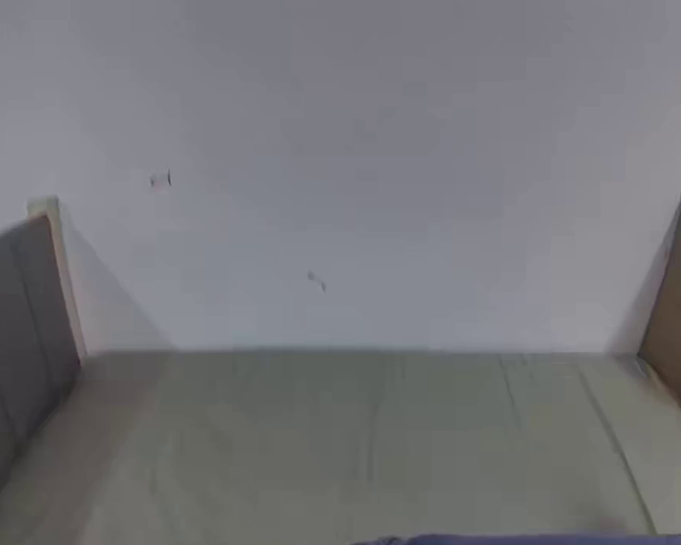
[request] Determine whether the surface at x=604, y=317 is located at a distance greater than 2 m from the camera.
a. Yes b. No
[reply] b.
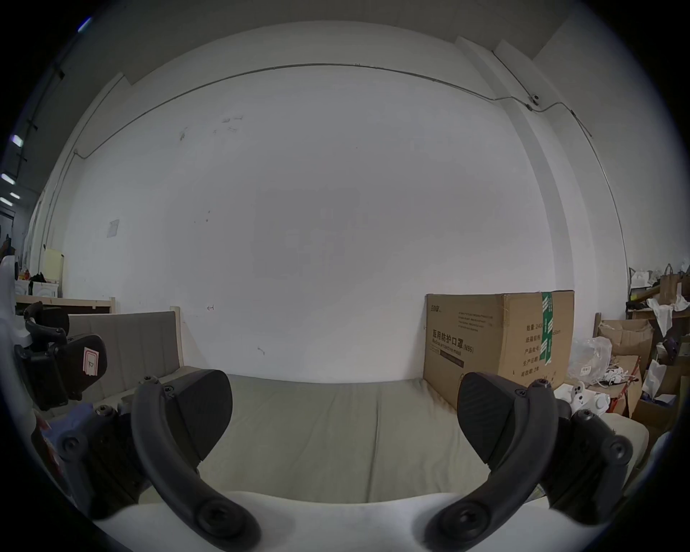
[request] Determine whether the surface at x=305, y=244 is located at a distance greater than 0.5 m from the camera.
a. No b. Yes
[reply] b.
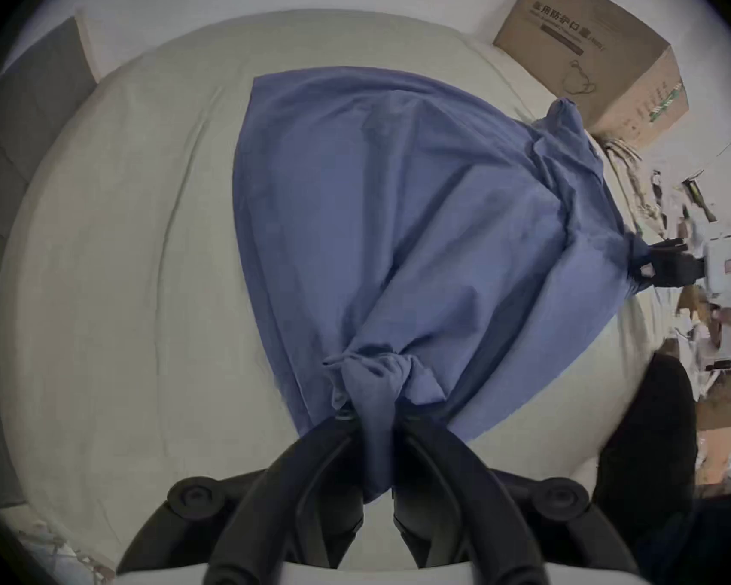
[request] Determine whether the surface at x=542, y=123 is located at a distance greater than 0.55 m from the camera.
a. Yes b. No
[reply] b.
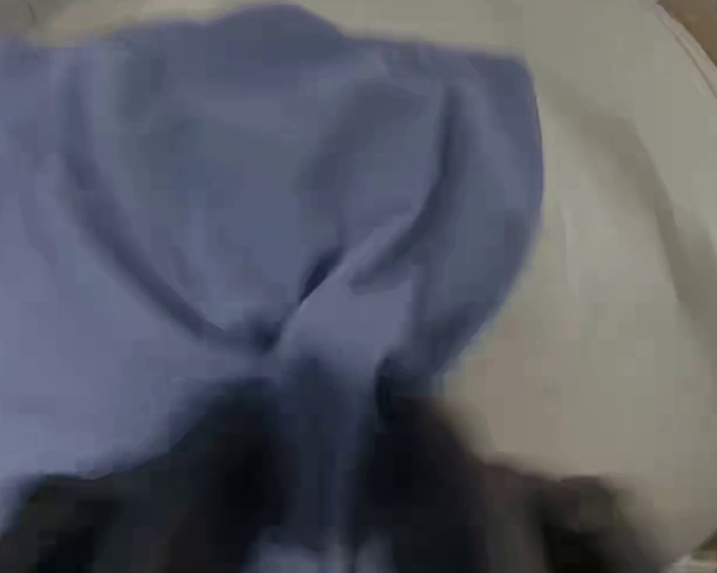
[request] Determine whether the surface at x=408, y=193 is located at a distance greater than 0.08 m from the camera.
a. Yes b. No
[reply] a.
